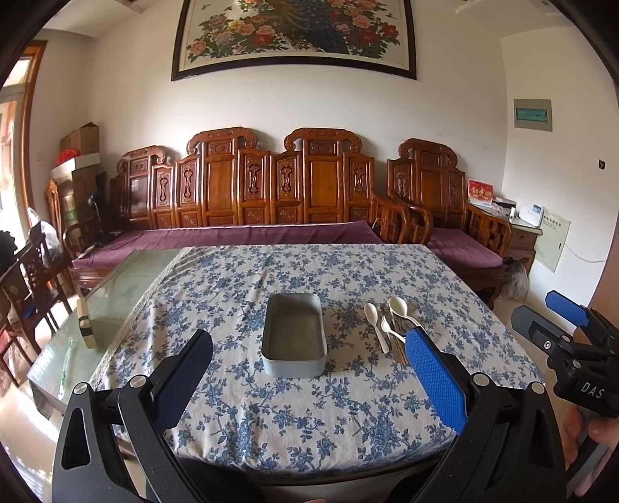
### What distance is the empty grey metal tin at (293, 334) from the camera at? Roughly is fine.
Roughly 521 millimetres.

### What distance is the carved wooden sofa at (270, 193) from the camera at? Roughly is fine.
Roughly 1516 millimetres.

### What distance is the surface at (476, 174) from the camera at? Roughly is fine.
Roughly 1554 millimetres.

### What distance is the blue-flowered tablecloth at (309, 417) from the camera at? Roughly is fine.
Roughly 339 millimetres.

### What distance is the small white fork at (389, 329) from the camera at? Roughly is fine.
Roughly 508 millimetres.

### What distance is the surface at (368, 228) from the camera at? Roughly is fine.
Roughly 1461 millimetres.

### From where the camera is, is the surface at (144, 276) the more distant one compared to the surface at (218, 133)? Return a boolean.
False

